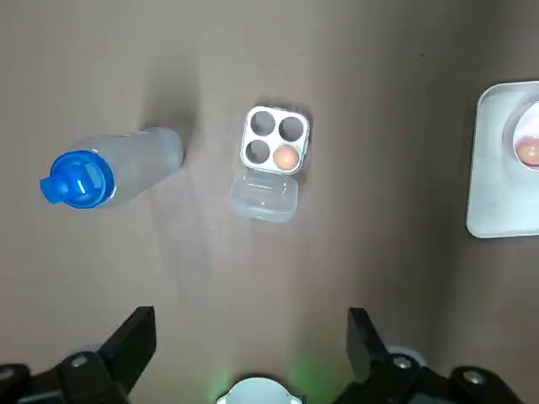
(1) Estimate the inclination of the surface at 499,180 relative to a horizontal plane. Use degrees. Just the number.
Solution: 1
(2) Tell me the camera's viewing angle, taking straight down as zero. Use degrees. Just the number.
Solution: 16
